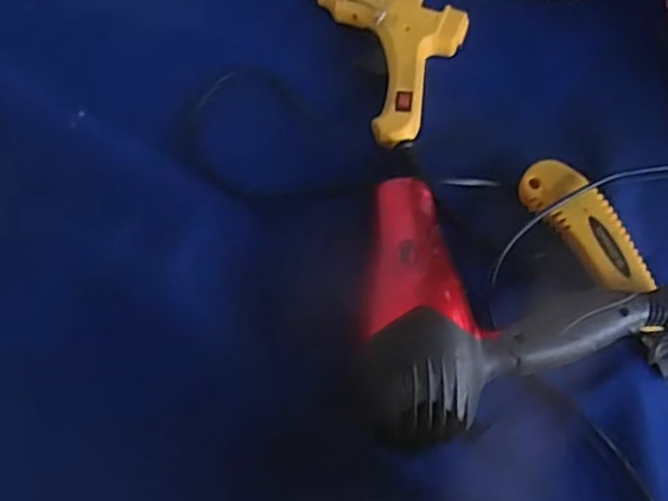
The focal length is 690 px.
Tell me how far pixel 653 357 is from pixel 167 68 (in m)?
0.354

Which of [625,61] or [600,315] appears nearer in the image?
[600,315]

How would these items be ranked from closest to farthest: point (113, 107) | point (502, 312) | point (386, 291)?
point (386, 291)
point (502, 312)
point (113, 107)

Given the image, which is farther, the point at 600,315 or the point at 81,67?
the point at 81,67

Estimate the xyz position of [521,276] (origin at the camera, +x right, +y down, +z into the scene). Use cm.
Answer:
(11.5, 1.5, 41.9)

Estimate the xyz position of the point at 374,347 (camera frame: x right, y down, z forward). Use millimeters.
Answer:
(21, 49, 354)

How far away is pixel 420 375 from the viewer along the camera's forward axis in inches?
13.10

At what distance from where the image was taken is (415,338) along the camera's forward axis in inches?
13.32

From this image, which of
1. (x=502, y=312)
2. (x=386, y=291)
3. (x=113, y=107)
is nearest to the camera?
(x=386, y=291)

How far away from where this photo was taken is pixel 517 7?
0.487m

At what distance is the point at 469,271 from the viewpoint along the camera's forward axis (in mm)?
421

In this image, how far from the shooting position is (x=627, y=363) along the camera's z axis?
0.401m

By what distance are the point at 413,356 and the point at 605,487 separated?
0.140 metres

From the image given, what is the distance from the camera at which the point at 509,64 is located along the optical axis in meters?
0.474

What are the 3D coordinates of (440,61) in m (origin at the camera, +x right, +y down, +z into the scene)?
(0.073, -0.130, 0.468)

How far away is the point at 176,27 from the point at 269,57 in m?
0.070

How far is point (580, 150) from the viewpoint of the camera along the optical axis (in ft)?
1.478

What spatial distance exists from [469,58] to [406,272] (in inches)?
7.33

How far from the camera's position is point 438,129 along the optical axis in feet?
1.474

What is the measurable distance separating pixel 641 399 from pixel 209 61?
342 mm

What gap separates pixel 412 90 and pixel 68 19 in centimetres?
24.1

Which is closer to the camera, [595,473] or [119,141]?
[595,473]

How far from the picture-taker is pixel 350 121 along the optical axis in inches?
17.42
